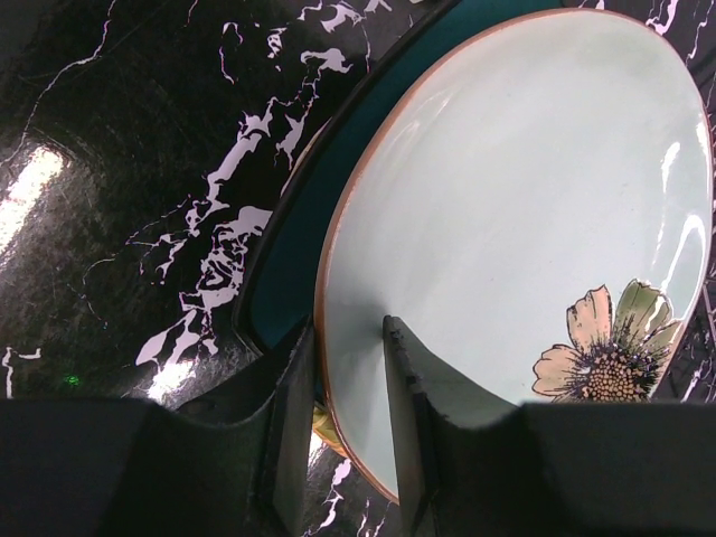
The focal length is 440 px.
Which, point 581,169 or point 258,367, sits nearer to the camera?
point 258,367

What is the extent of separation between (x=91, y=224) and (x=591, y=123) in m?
0.190

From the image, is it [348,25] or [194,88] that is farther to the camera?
[348,25]

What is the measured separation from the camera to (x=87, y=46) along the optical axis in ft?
0.497

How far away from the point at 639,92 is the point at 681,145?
0.036 m

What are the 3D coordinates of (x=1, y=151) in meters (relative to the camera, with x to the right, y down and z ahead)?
(-0.121, -0.041, 0.145)

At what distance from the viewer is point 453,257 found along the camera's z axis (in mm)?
154

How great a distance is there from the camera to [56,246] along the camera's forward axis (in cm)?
15.6

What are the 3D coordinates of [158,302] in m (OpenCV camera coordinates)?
(-0.081, 0.012, 0.175)

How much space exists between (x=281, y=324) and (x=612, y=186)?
0.144 metres

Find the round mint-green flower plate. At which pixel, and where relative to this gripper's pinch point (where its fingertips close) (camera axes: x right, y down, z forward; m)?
[525, 191], offset (0.063, -0.049, 0.012)

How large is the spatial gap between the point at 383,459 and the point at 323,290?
0.228 feet

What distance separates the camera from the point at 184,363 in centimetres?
18.3

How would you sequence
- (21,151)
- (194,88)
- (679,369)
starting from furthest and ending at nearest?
(679,369), (194,88), (21,151)

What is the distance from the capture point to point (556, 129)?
0.511 feet

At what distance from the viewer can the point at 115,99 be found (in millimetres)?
158

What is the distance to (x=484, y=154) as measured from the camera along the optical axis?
14.6cm

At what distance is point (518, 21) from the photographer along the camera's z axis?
127mm
